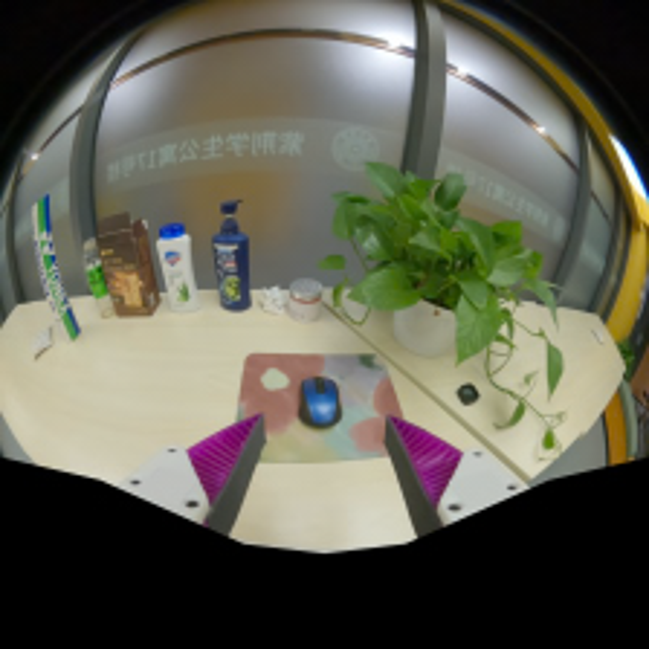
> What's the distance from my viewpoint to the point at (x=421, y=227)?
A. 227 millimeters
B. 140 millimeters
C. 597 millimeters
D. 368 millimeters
D.
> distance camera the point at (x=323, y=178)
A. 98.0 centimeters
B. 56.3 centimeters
B.
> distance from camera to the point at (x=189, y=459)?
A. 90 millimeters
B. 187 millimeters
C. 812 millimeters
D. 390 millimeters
A.
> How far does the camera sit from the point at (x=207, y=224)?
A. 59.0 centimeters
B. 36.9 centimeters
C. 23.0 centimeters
A.
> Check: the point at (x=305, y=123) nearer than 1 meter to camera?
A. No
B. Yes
B.
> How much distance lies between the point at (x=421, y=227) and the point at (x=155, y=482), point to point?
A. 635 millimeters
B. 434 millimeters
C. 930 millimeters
B.
